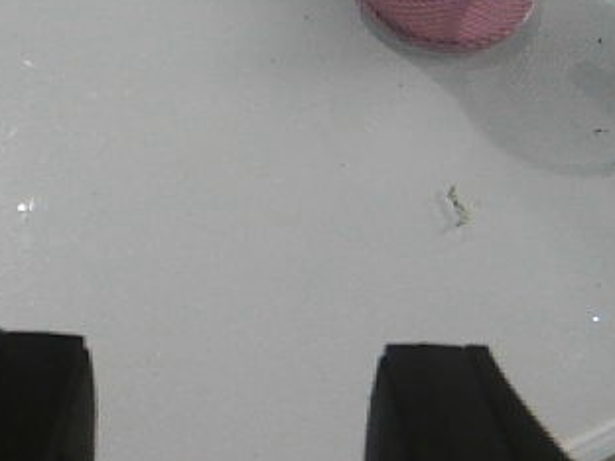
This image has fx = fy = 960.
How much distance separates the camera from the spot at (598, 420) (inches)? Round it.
14 inches.
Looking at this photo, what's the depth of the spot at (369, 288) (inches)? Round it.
14 inches.
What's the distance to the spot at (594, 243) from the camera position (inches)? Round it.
15 inches.
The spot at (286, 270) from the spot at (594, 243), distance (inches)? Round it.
5 inches.
